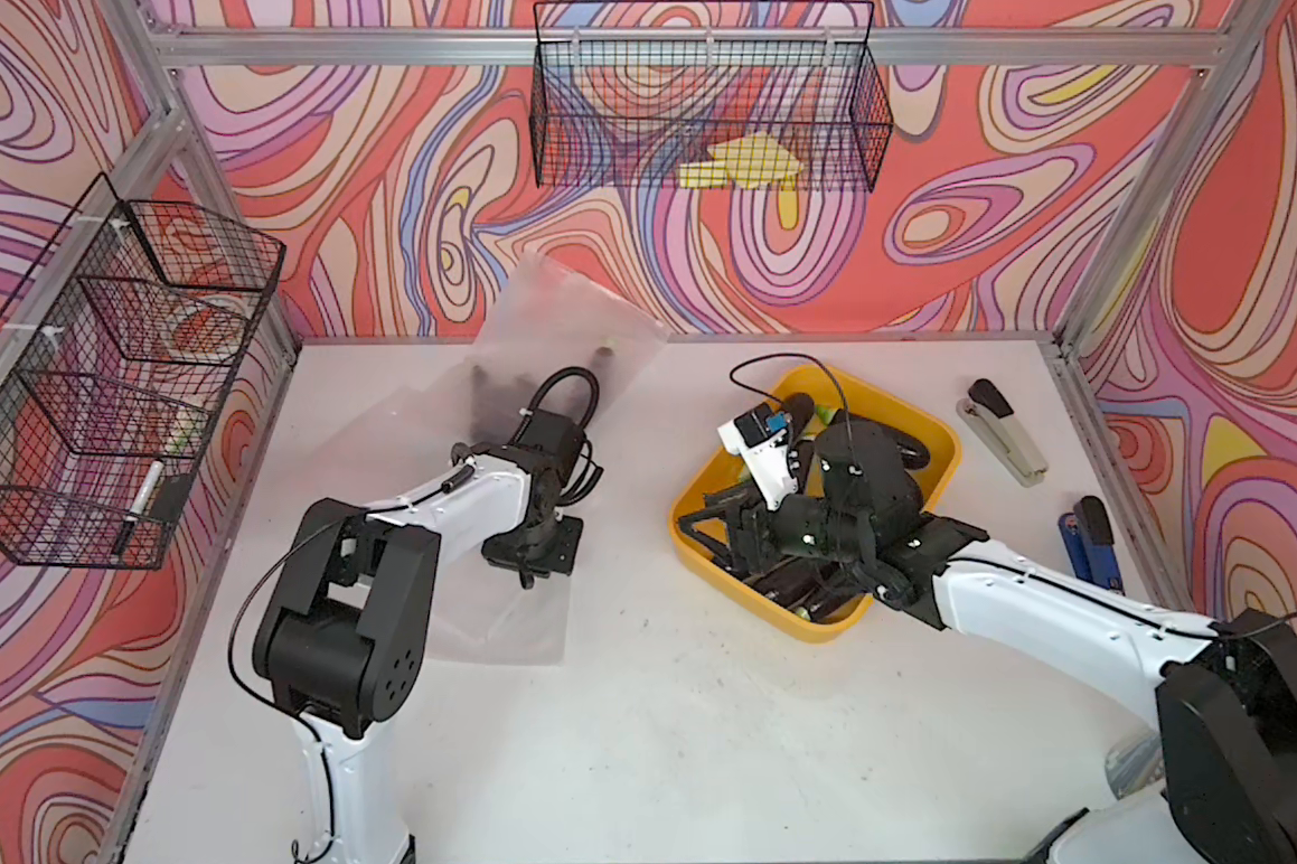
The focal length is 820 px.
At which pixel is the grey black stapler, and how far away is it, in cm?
(983, 411), 109.7 cm
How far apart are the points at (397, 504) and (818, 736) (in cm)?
53.2
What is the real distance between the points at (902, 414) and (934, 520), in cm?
41.0
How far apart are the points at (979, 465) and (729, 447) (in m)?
0.501
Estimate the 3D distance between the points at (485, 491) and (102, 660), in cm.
51.5
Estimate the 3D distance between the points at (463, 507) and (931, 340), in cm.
88.0
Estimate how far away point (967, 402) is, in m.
1.120
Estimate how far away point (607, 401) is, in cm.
116.1
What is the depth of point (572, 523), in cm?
90.8
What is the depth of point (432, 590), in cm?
54.7
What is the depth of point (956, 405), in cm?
115.2
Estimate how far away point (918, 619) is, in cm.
65.0
